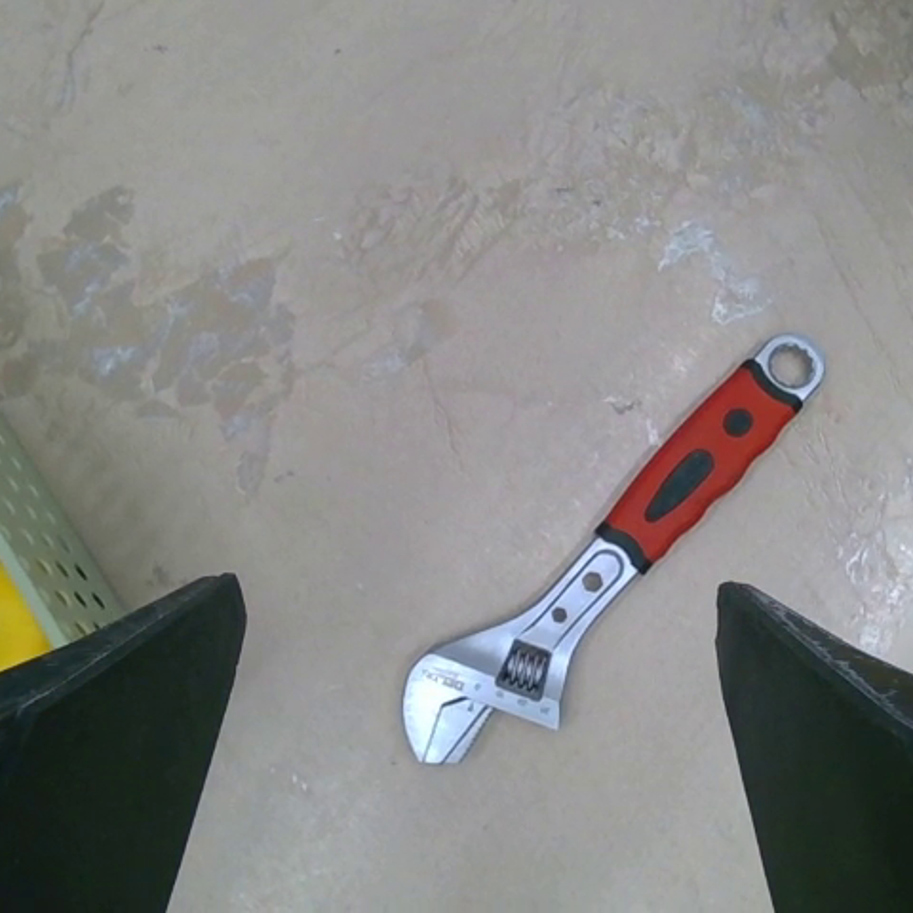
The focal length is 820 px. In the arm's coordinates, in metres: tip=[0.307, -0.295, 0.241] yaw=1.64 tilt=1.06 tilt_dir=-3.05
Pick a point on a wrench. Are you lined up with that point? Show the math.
Wrench: pixel (497, 670)
Where the gripper would land if it went straight down: (515, 624)
Error right in the image ~ -0.008 m
Error up in the image ~ -0.019 m
Image right, in the arm's axes = (cos(yaw), sin(yaw)) = (cos(1.64), sin(1.64)) = (-0.069, 0.998)
Image up, in the arm's axes = (-sin(yaw), cos(yaw)) = (-0.998, -0.069)
Move = error right * image right + error up * image up = -0.008 * (-0.069, 0.998) + (-0.019) * (-0.998, -0.069) = (0.020, -0.007) m
Goal = tip + move = (0.307, -0.295) + (0.020, -0.007) = (0.327, -0.302) m
Length of the move = sqrt(0.020**2 + (-0.007)**2) = 0.021 m
Lined up (within 0.02 m)? 0.021 >= 0.02, so no
